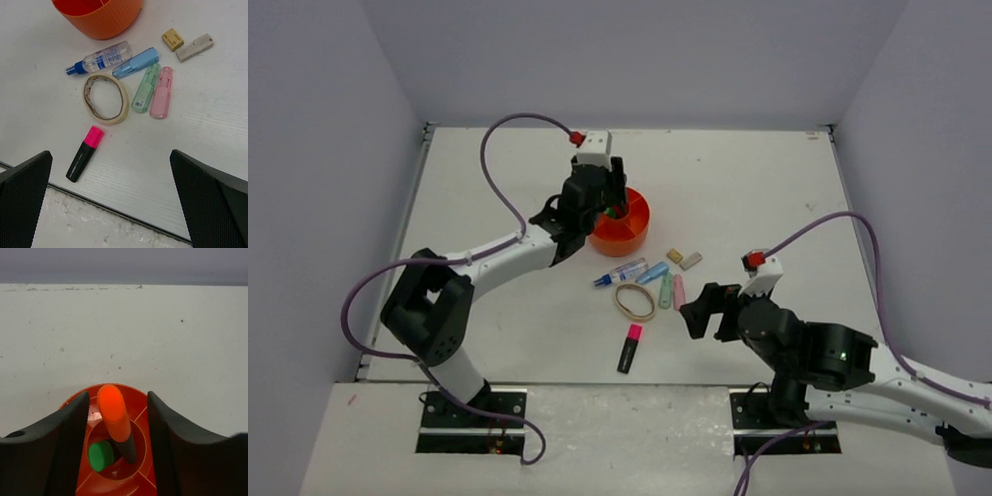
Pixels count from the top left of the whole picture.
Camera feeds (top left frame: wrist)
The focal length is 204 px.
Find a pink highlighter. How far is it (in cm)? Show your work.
Pixel: (85, 153)
Edge pixels: (69, 179), (99, 128)
Span in the image = √((99 − 69)² + (179 − 128)²) = 59 px
Real span ≈ 10.5 cm
Depth = focal length × real span ÷ span in the image = 204 × 10.5 ÷ 59 = 36.3 cm
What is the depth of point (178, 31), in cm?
34.0
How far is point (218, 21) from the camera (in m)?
0.32
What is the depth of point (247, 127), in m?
0.28
